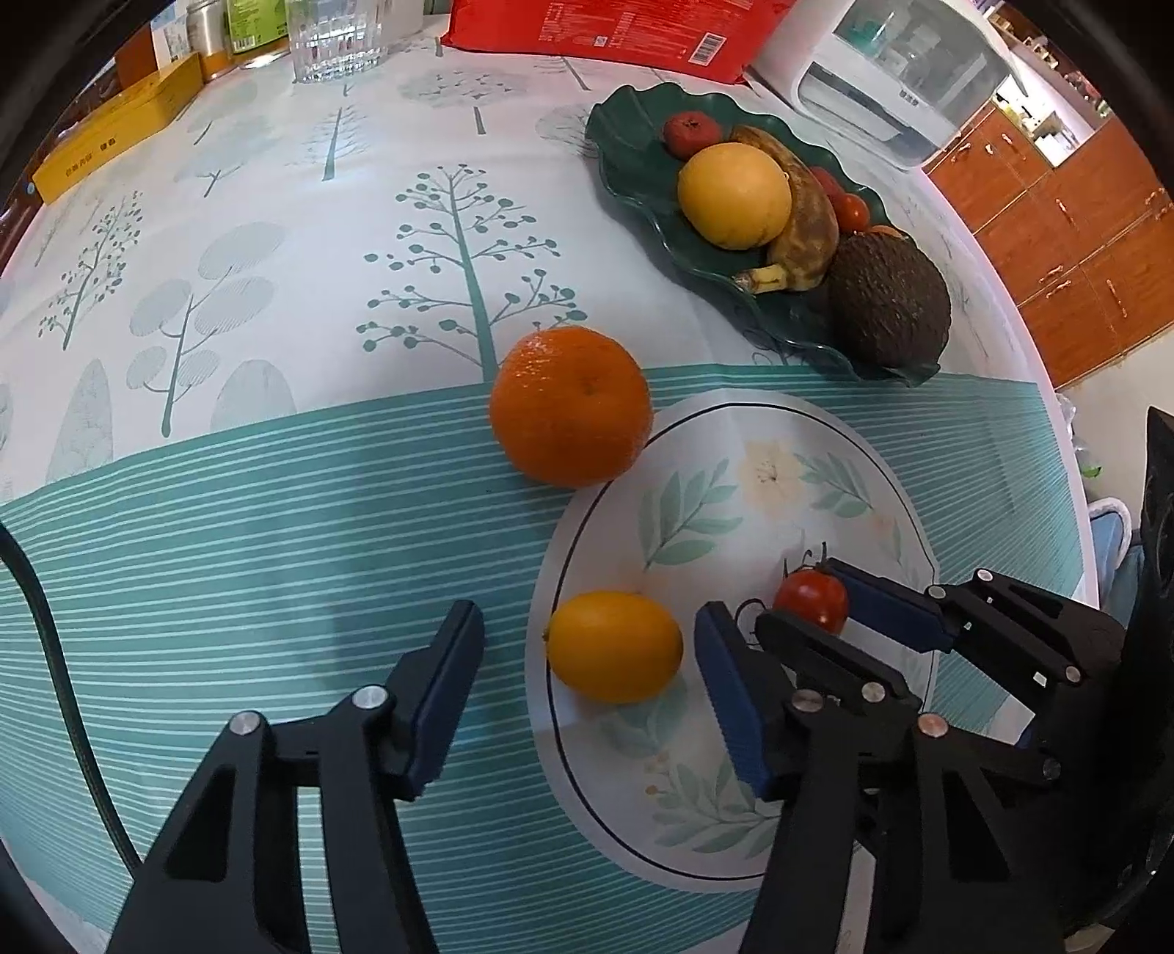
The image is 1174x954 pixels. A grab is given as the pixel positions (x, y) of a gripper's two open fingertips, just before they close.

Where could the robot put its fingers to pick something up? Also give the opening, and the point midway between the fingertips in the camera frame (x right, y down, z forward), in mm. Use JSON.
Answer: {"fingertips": [[465, 382], [661, 478]], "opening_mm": 68, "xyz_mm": [-6, -21, 137]}

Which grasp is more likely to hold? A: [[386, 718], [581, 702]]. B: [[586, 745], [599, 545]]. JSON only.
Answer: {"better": "B", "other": "finger_hits_object"}

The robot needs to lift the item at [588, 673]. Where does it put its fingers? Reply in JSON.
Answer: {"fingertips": [[576, 729], [621, 558]]}

